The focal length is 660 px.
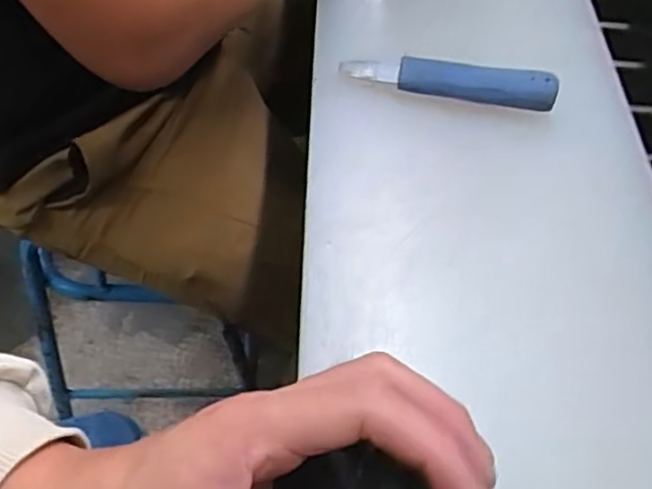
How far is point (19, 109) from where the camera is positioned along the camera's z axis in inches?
22.06

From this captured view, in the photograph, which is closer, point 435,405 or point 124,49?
point 435,405

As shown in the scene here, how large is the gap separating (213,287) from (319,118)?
220 mm

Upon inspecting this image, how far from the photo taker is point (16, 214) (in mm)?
611

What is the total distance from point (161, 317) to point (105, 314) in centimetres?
10.4

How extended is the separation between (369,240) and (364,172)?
0.188 ft

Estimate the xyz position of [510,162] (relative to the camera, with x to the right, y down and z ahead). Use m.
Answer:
(0.128, -0.057, 0.458)

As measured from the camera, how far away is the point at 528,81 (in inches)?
18.99

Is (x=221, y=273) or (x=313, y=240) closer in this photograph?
(x=313, y=240)

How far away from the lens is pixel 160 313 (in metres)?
1.178

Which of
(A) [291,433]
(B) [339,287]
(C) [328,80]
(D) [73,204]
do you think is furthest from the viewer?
(D) [73,204]

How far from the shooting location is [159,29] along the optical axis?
1.366ft

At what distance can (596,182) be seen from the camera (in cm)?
48.0

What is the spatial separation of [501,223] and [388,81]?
0.137m

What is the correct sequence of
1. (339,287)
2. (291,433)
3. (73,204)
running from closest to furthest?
(291,433), (339,287), (73,204)

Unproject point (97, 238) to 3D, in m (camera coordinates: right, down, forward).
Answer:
(-0.216, -0.005, 0.626)

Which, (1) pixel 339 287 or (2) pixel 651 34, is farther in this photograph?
(2) pixel 651 34

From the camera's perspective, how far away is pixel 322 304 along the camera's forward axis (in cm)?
38.5

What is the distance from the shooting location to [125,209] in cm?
60.7

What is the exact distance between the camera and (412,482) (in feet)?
0.798

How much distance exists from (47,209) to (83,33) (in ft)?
0.776

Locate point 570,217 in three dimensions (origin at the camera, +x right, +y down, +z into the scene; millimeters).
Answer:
(168, -19, 459)

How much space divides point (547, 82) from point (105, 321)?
3.075 ft
